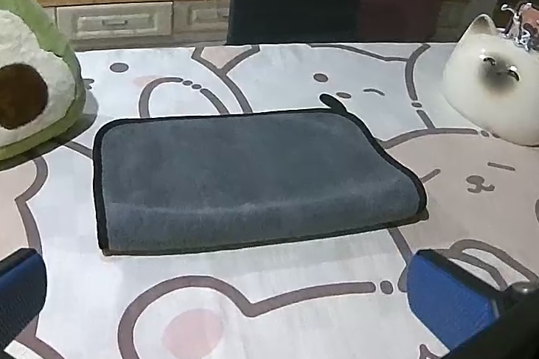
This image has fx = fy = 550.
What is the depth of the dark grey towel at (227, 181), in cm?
50.5
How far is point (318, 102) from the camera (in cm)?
63.7
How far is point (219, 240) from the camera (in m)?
0.440
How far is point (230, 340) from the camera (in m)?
0.374
